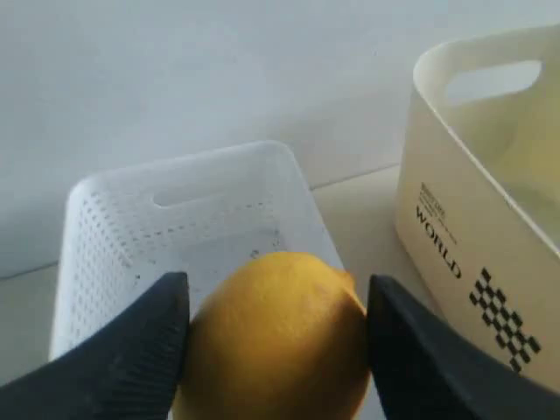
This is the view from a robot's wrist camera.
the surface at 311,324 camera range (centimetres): 8.9
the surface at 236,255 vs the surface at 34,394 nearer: surface at 34,394
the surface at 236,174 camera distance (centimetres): 31.0
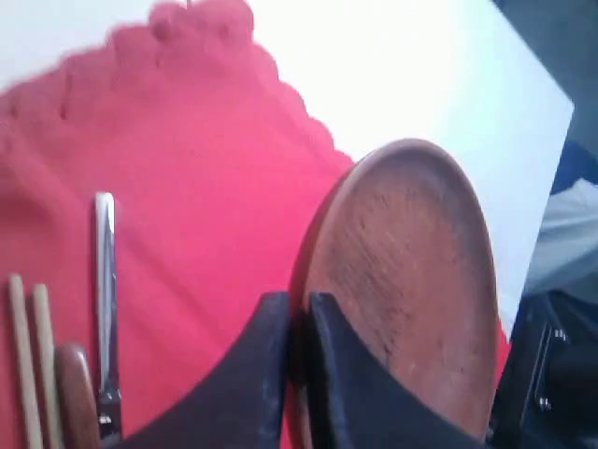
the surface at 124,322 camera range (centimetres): 26.9
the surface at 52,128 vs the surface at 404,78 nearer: surface at 52,128
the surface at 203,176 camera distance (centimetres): 32.2
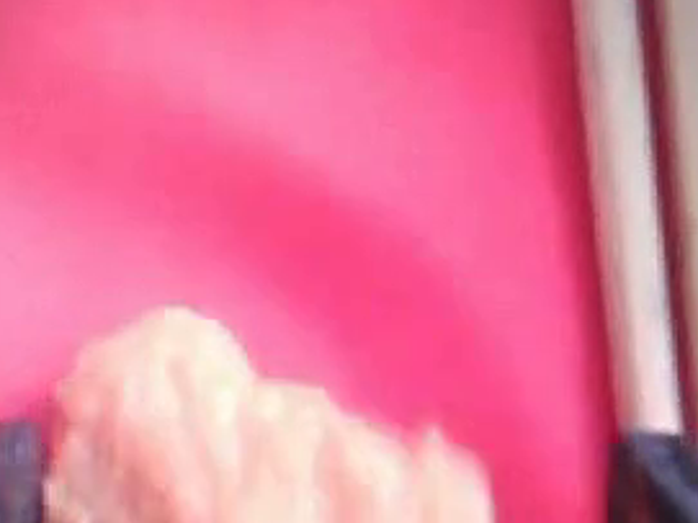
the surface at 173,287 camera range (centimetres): 13.3
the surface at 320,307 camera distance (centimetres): 13.6
